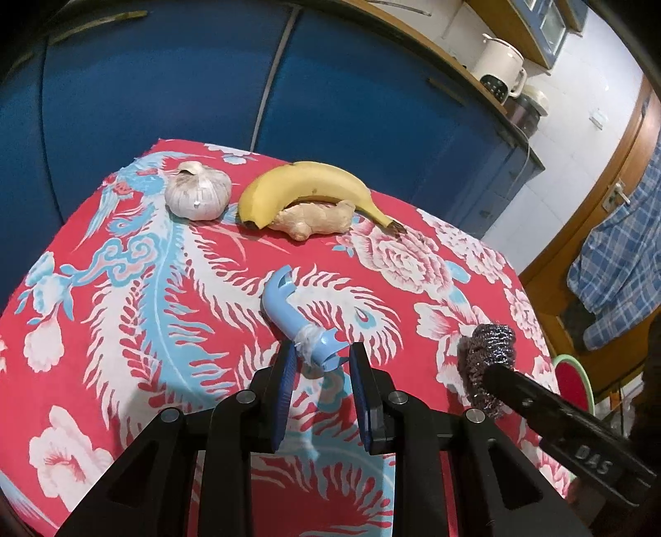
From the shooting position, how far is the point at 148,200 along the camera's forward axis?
0.573 feet

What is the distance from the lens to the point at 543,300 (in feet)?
2.994

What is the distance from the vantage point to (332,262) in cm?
20.0

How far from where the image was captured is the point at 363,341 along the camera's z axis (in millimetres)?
163

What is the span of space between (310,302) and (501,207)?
1.271 m

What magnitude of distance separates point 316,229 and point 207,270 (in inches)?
3.59

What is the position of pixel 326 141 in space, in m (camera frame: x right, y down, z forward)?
(0.004, -0.267, 0.430)

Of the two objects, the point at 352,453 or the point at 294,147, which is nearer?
the point at 352,453

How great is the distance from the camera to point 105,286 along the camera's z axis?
11.8cm

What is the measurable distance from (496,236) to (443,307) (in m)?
1.248

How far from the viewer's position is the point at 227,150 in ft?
0.890

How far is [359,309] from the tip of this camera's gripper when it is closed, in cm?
5.6

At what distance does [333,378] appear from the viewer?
139mm

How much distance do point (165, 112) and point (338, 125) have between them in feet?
0.994

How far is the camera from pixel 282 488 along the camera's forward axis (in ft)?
0.299

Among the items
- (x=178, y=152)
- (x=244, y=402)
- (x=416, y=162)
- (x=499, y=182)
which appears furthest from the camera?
(x=499, y=182)

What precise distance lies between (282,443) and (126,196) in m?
0.232

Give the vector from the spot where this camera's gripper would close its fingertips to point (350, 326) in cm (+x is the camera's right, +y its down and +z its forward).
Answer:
(1.7, -0.6, 3.6)

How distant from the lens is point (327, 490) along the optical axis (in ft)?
0.315

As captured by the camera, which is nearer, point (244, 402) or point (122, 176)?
point (244, 402)

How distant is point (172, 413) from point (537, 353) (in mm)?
363

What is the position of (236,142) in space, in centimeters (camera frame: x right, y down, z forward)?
(-14.7, -23.4, 36.1)

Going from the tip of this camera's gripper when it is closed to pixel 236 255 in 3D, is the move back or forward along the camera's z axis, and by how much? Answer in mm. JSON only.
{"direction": "forward", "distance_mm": 42}

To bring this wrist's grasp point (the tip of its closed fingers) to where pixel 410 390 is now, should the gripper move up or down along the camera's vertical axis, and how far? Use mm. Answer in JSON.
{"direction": "down", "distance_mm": 36}

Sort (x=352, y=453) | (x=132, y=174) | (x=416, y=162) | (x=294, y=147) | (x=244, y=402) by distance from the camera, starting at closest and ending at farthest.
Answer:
(x=244, y=402), (x=352, y=453), (x=132, y=174), (x=294, y=147), (x=416, y=162)

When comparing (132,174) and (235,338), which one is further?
(132,174)

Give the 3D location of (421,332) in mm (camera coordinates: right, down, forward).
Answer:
(74, 39, 185)
